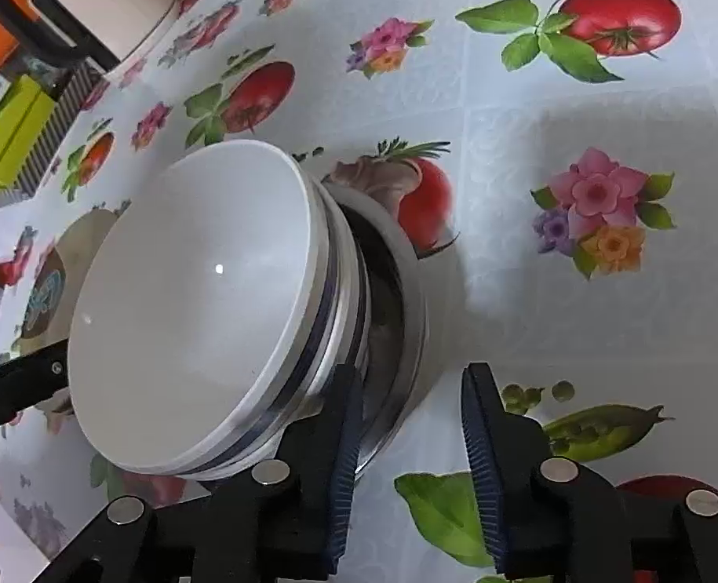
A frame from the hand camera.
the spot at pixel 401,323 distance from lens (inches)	6
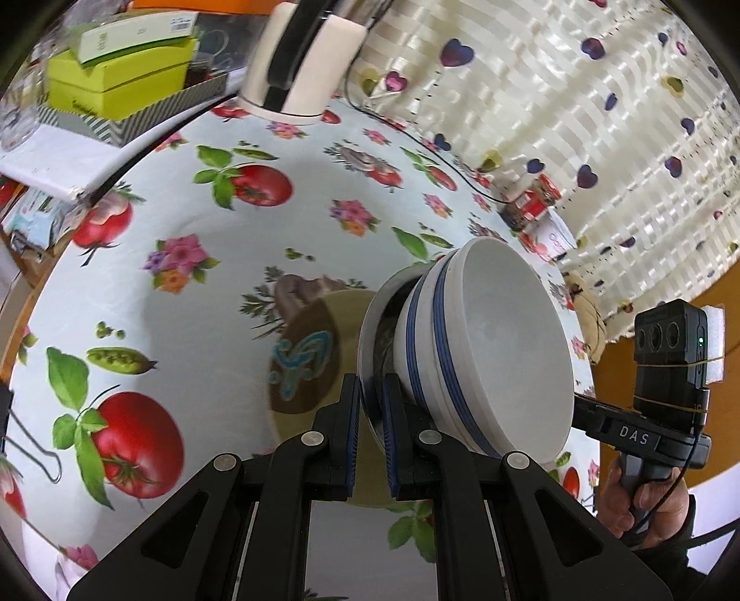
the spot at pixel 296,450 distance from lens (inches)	3
